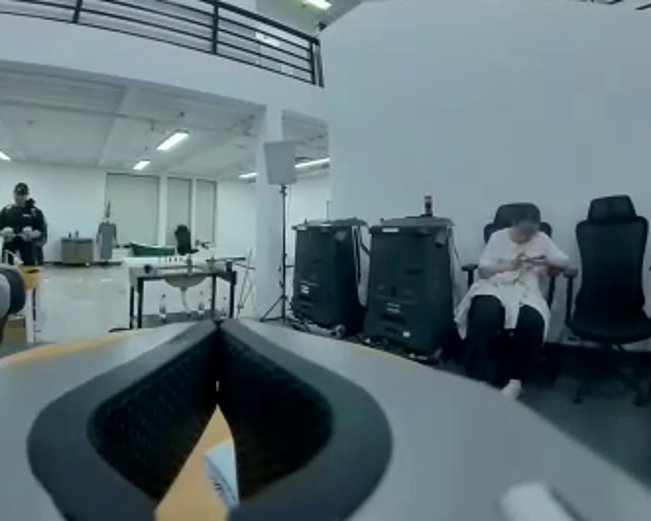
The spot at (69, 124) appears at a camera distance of 8.6 ft.
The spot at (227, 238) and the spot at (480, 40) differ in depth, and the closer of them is the spot at (480, 40).
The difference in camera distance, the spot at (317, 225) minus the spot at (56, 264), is -6.9 ft.
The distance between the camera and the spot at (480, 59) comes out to 6.6 ft.
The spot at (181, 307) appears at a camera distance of 8.9 ft.
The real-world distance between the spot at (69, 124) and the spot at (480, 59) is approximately 15.3 ft.
